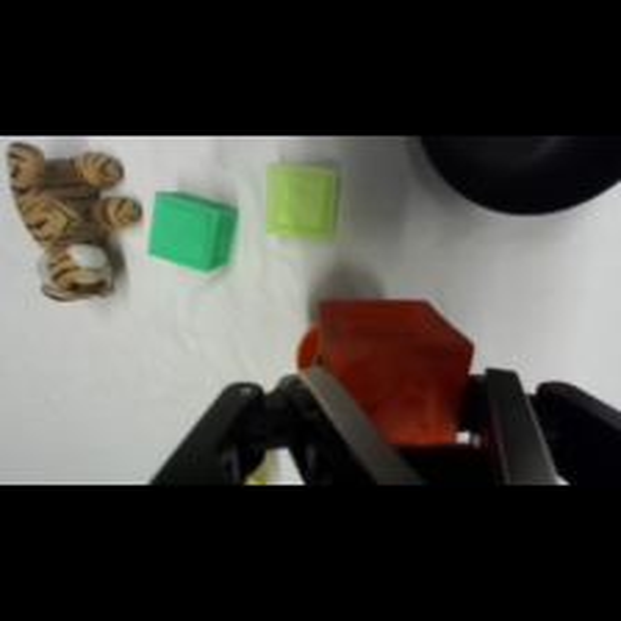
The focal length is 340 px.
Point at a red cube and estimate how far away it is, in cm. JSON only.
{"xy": [395, 364], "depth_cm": 11.9}
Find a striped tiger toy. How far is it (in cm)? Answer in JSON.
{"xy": [70, 214], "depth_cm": 26.7}
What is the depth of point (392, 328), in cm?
13.3
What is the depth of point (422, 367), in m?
0.120
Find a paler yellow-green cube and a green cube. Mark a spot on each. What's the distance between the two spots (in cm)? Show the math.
Paler yellow-green cube: at (303, 200), depth ≈ 27.0 cm
Green cube: at (192, 231), depth ≈ 28.2 cm
Gap across the image ≈ 9.6 cm
Depth gap = 28.2 − 27.0 = 1.2 cm
Distance = √(gap across the image² + depth gap²) = √(9.6² + 1.2²) = 9.7 cm
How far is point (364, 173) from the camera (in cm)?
30.4
